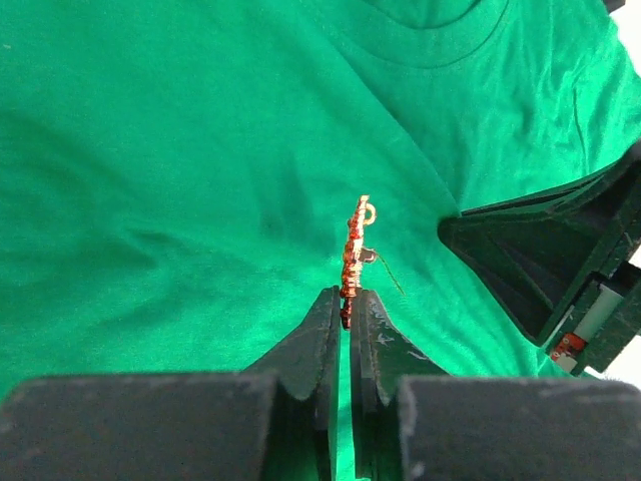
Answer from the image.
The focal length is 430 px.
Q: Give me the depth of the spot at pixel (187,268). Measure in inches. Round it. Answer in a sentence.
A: The spot at pixel (187,268) lies at roughly 6 in from the camera.
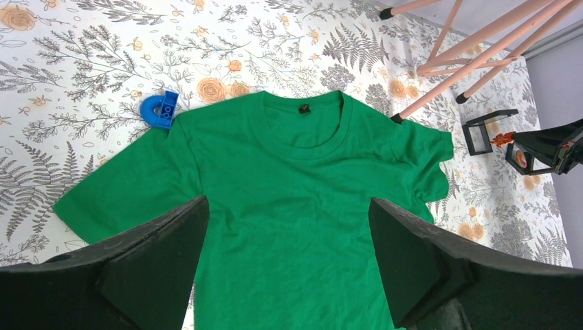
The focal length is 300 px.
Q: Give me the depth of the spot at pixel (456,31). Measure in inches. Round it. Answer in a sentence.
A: The spot at pixel (456,31) lies at roughly 28 in from the camera.
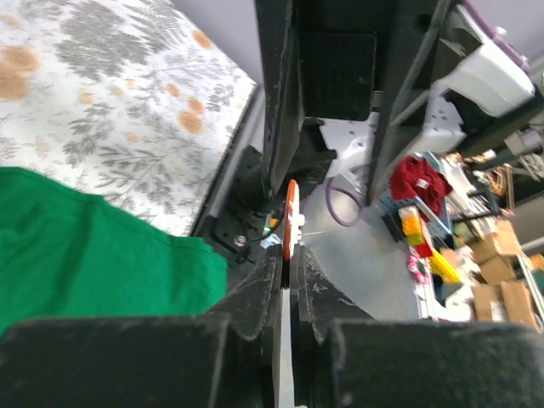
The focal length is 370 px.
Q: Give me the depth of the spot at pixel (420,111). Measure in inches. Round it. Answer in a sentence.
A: The spot at pixel (420,111) lies at roughly 7 in from the camera.
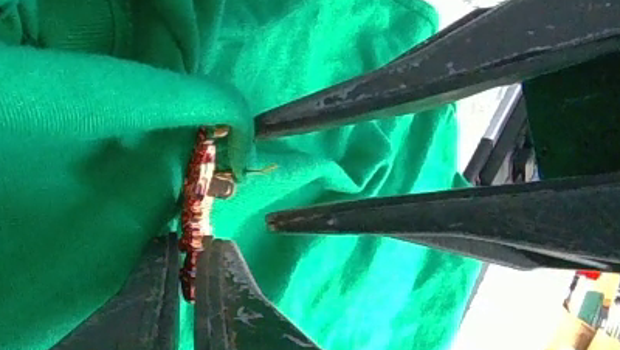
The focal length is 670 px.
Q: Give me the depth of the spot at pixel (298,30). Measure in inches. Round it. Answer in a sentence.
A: The spot at pixel (298,30) lies at roughly 9 in from the camera.
